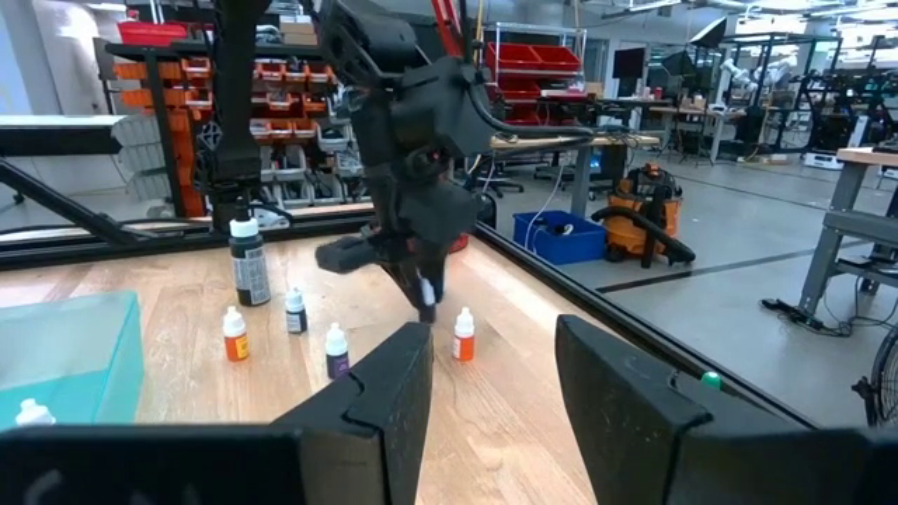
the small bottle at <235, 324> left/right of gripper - left
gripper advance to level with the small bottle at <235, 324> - 258 millimeters
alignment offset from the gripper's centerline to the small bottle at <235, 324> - left: 203 millimeters, then down: 144 millimeters
